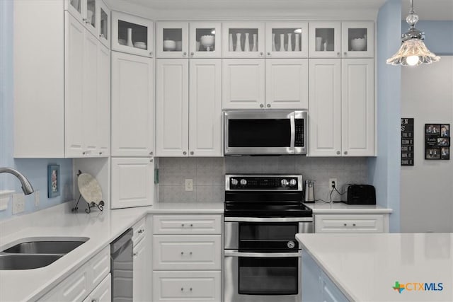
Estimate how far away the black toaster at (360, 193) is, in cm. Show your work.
Edge pixels: (340, 193), (375, 194)
True size ≈ 32.7 cm
Size in pixels = √((375 - 340)² + (194 - 193)²) = 35 px
Focal length ≈ 400 px
Depth = focal length · true size / size in pixels = 400 · 32.7 / 35 = 373.7 cm
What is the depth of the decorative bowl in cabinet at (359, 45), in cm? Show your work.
Edge pixels: (350, 44), (366, 44)
True size ≈ 14.8 cm
Size in pixels = 366 - 350 = 16 px
Depth = focal length · true size / size in pixels = 400 · 14.8 / 16 = 370.0 cm
